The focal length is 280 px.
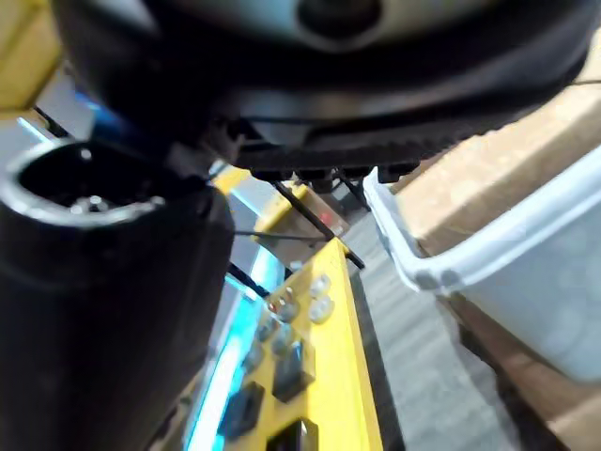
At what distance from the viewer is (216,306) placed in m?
0.089

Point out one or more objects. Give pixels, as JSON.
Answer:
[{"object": "white bin", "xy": [489, 283]}]

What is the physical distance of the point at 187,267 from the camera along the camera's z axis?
6.8cm

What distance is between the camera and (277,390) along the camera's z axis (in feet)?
2.616

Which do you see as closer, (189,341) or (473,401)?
(189,341)

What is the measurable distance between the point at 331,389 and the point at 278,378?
0.641 ft

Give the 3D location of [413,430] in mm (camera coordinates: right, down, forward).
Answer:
(266, 518, 745)

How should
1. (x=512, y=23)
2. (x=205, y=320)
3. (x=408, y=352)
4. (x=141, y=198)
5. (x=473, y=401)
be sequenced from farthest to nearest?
(x=408, y=352) > (x=473, y=401) > (x=205, y=320) > (x=141, y=198) > (x=512, y=23)

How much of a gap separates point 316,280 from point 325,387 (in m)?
0.452

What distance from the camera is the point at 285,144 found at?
6.1cm

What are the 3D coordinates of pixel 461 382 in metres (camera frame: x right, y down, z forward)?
(0.386, 0.389, 0.737)

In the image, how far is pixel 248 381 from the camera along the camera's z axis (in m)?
0.973

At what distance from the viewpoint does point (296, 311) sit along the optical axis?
44.15 inches

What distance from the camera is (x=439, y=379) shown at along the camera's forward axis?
2.592 feet

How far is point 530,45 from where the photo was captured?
0.135 feet

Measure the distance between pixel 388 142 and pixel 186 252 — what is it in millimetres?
52

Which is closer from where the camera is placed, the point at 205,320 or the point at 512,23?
the point at 512,23
